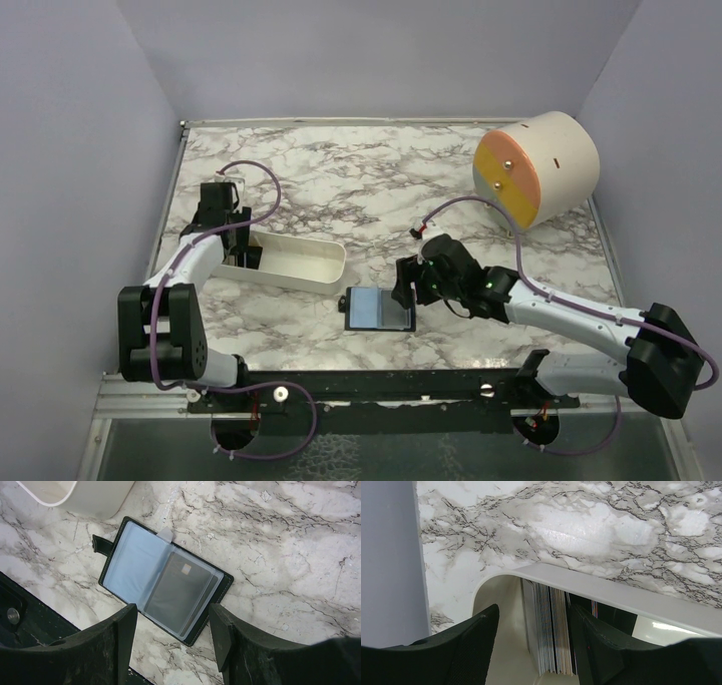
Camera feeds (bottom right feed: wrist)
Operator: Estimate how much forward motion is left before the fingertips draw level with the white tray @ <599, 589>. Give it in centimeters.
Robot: 0.9 centimeters
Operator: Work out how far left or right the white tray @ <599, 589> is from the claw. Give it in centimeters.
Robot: 5.2 centimeters right
